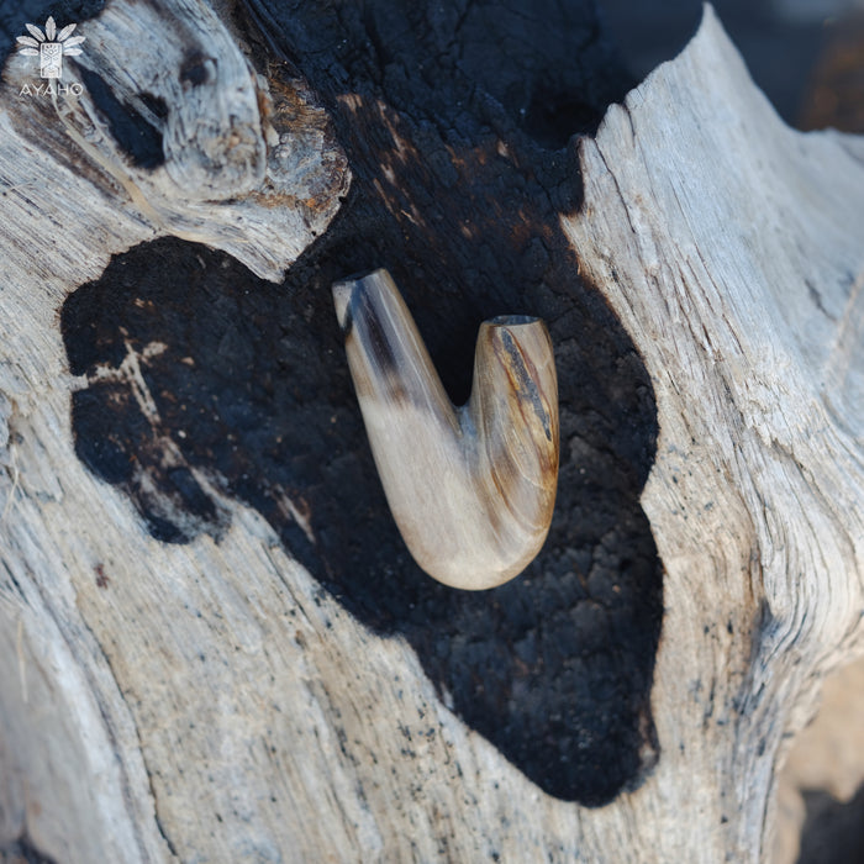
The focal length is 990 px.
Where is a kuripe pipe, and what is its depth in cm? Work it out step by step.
Pixel: (452, 448)
Endpoints: (383, 270), (516, 574)
Apparent size = √((516 - 383)² + (574 - 270)²) = 332 px
Real size ≈ 8.0 cm
Distance from the camera = focal length · real size / apparent size = 990 · 8.0 / 332 = 23.9 cm
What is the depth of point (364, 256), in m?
0.243
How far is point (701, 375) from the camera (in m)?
0.238
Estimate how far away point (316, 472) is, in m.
0.259
